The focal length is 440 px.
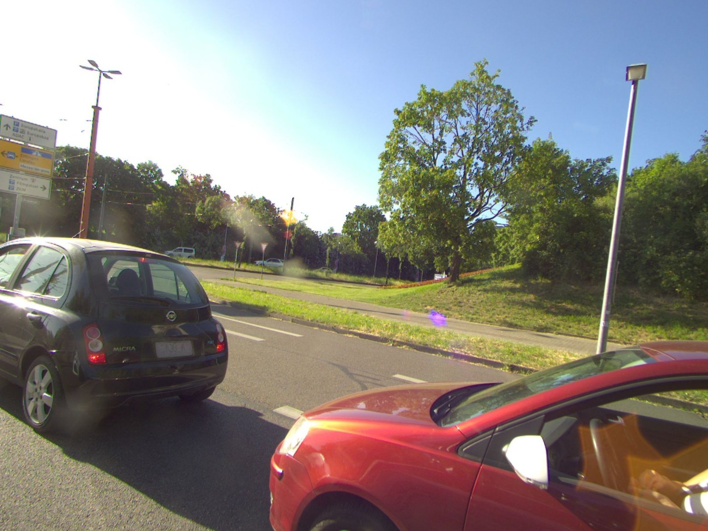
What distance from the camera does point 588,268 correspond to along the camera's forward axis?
19762 mm

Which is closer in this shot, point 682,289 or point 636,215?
point 682,289

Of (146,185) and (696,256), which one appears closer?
(696,256)

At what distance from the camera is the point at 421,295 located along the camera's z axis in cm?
2422

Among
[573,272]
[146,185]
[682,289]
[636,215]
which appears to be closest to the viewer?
[682,289]

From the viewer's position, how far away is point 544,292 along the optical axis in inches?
789

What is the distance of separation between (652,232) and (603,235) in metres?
1.87

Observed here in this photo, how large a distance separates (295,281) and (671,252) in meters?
28.6

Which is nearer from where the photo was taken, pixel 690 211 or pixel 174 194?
pixel 690 211

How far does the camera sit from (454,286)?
79.0ft

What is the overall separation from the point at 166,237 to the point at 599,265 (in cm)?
6650

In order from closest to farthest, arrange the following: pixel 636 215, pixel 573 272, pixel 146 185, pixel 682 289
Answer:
pixel 682 289 < pixel 636 215 < pixel 573 272 < pixel 146 185

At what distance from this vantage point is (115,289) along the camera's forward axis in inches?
162

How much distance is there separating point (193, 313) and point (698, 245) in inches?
859

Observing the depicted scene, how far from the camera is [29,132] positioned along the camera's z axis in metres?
20.0

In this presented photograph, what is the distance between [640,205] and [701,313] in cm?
524

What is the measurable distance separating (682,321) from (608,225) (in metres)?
6.04

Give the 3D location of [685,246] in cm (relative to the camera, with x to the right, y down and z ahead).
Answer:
(1331, -74, 1790)

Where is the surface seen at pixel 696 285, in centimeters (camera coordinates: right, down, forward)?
(1299, 74, 1683)

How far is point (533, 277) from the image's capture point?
22.1 metres

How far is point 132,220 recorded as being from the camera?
6434cm

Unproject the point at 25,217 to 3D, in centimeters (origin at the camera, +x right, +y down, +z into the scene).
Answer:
(-4642, -642, 6073)

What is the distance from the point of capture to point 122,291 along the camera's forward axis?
4624 millimetres
